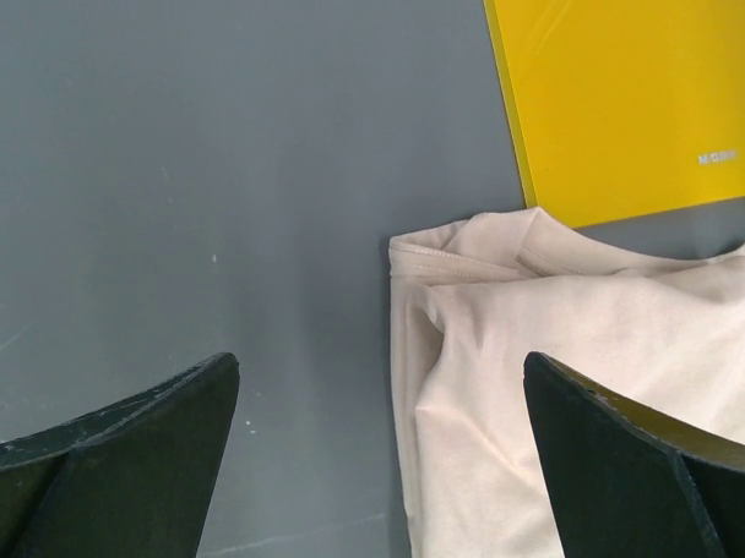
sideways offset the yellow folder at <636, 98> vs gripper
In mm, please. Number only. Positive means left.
-151
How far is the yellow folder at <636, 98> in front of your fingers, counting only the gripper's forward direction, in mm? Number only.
194
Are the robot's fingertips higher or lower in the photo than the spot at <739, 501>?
higher
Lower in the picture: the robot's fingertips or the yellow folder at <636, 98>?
the robot's fingertips
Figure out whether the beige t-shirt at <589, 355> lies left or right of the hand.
right
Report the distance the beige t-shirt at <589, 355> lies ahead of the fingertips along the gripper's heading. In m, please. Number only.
0.044
